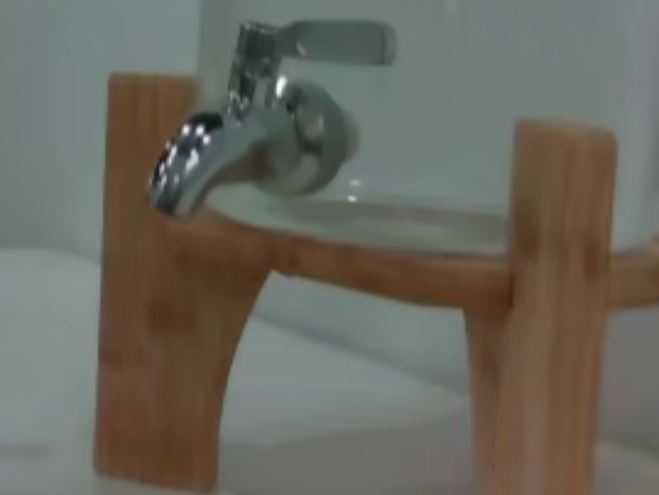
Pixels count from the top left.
[request] So which is further, pixel (109, 449) or pixel (37, 300)?
[reply] Pixel (37, 300)
[request] Has pixel (346, 483) got more than 310 mm of space between it and the camera? Write 1 for yes and 0 for no.
[reply] 1
[request] Which is at less depth: pixel (82, 11) or pixel (226, 74)?
[reply] Pixel (226, 74)
[request] please estimate depth for pixel (155, 8)
[reply] 799 mm
[request] Report the point-to-point distance between pixel (109, 449) and pixel (226, 74).
[reply] 169 mm
